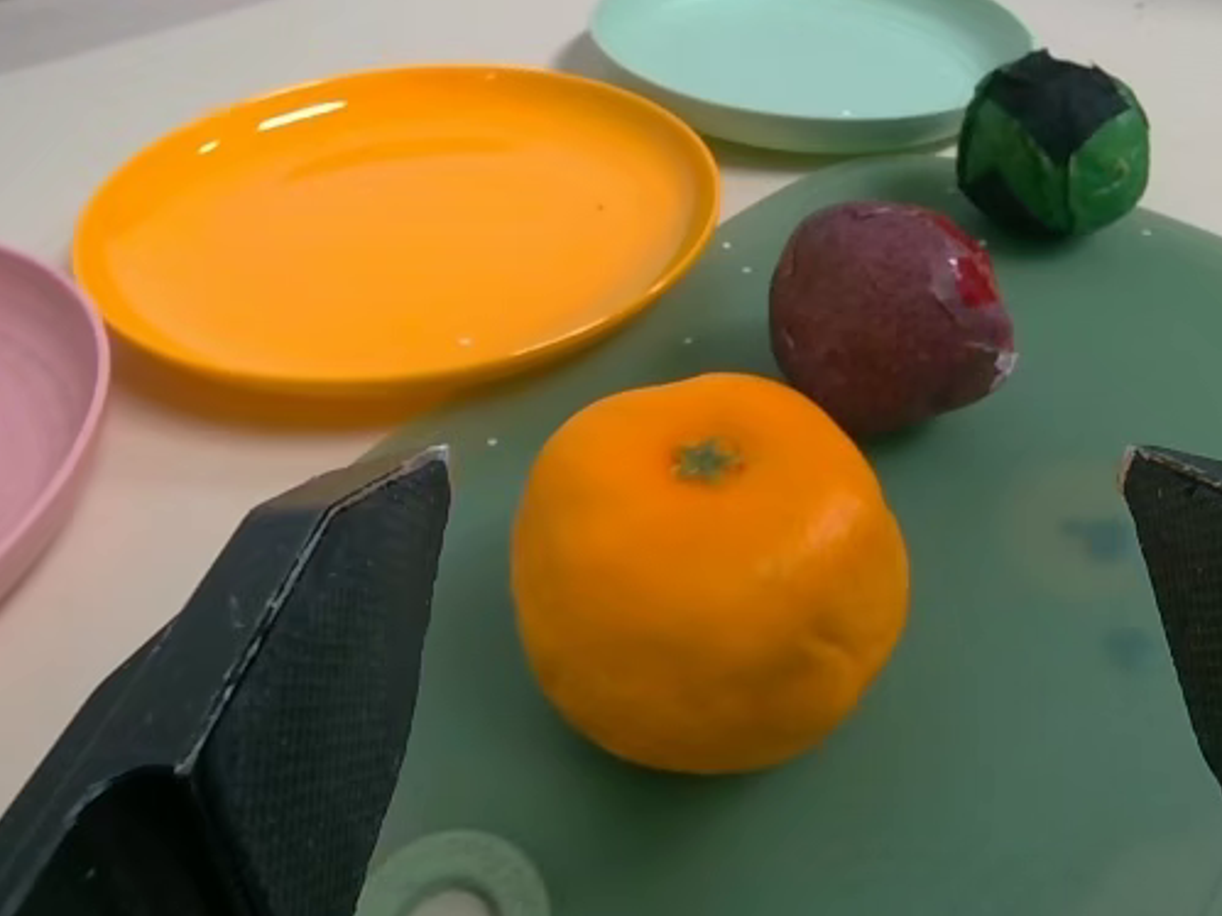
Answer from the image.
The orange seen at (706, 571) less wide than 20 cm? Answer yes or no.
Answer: Yes.
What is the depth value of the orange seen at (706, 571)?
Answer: 14.6 cm or so.
